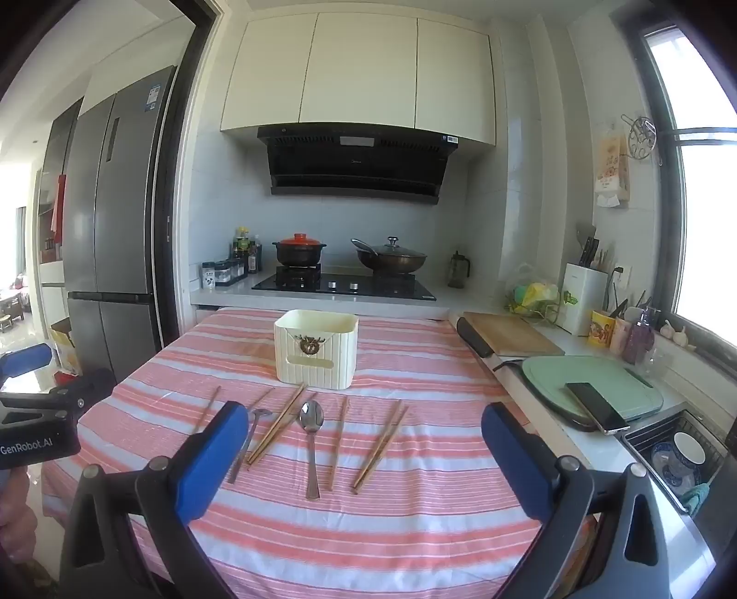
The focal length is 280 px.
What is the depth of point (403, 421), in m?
0.476
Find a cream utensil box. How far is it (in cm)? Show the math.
Position in the image: (316, 344)
Opposite edges: (275, 346), (356, 352)
Apparent size = sqrt((356 - 275)^2 + (352 - 346)^2) = 81 px
Actual size: about 16.4 cm
Depth = focal length * actual size / apparent size = 280 * 16.4 / 81 = 56.7 cm
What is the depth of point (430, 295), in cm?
117.6
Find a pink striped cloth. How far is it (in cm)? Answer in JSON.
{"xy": [436, 525], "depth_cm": 26.8}
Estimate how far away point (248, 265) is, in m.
1.403
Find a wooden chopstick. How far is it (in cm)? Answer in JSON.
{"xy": [374, 462], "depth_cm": 37.6}
